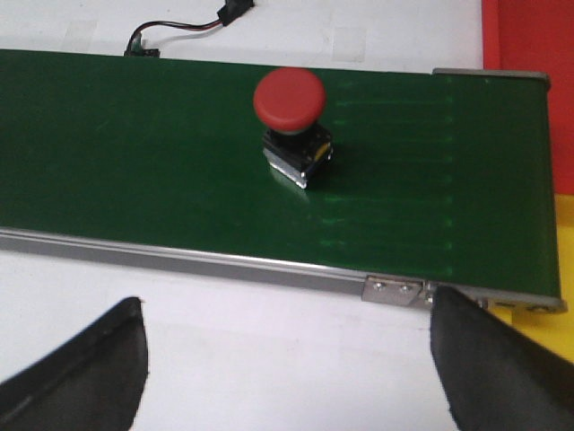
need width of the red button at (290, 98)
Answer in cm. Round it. It's about 4 centimeters across.
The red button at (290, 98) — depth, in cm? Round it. 23 centimeters.
